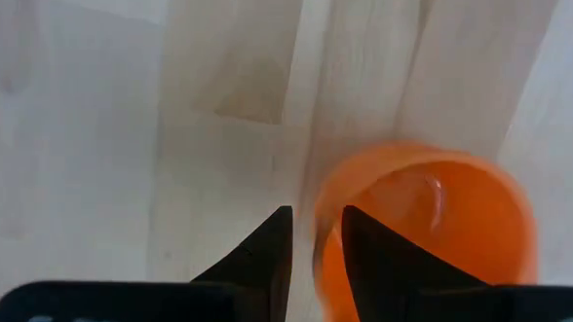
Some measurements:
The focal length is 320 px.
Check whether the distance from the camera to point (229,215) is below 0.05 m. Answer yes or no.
No
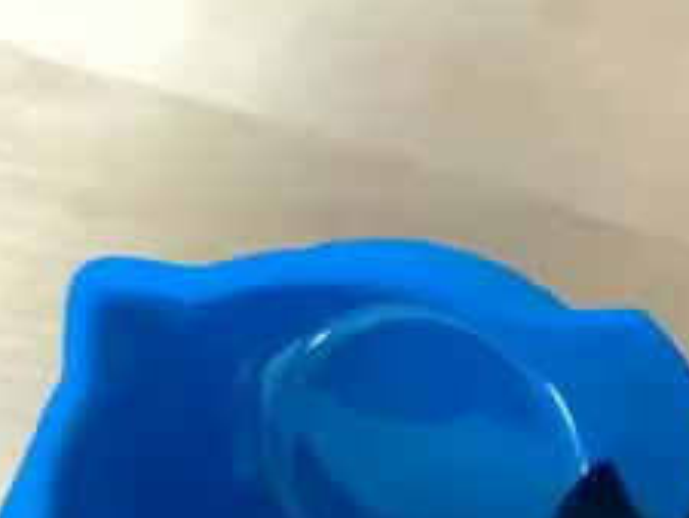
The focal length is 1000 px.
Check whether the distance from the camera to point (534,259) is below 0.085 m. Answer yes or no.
No
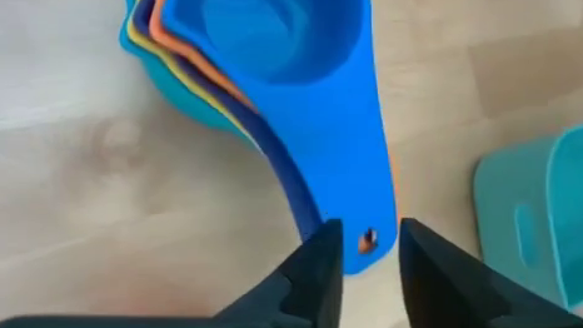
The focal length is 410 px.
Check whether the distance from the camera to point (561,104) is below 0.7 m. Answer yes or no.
Yes
